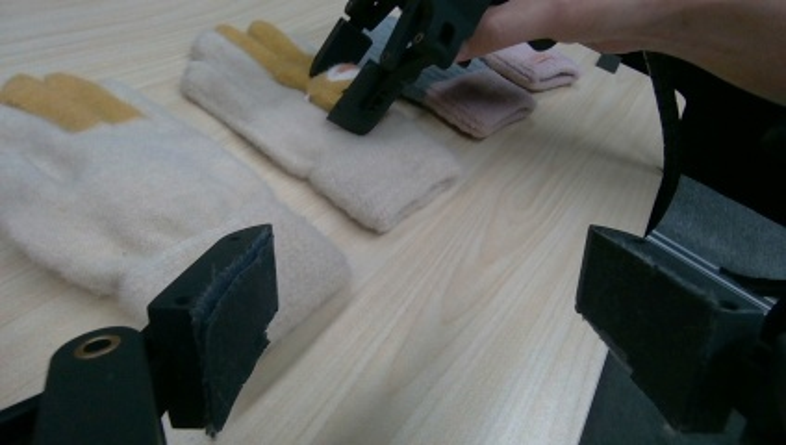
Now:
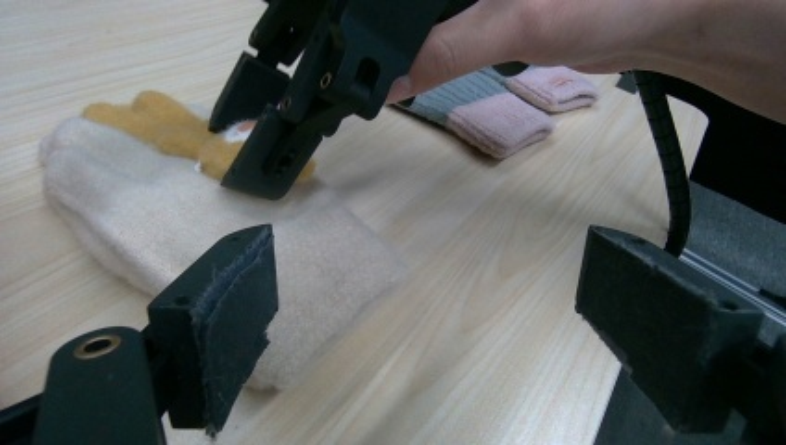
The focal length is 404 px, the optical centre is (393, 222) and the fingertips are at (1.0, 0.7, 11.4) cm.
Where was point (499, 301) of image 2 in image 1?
[481, 289]
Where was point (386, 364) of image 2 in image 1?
[362, 360]
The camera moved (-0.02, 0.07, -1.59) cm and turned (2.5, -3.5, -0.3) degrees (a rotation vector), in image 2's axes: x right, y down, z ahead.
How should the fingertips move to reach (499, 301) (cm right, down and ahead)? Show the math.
In image 1: (481, 289)
Lens distortion: small
Without the rotation = (481, 289) rotated by (-2.5, 3.5, 0.3) degrees = (508, 309)
Shift in x = 508 − 499 = 9 px, too small to triangulate
Estimated depth ≈ 20.5 cm
Right of the camera = (x − centre x) × depth ÷ focal length = (499 − 393) × 20.5 ÷ 404 = 5.4 cm
Down from the camera = (y − centre y) × depth ÷ focal length = (301 − 222) × 20.5 ÷ 404 = 4.0 cm
Offset = (right, down, depth) − fingertips = (5.4, 4.0, 20.5) − (1.0, 0.7, 11.4) = (4.4, 3.3, 9.1) cm
Between the fingers? no
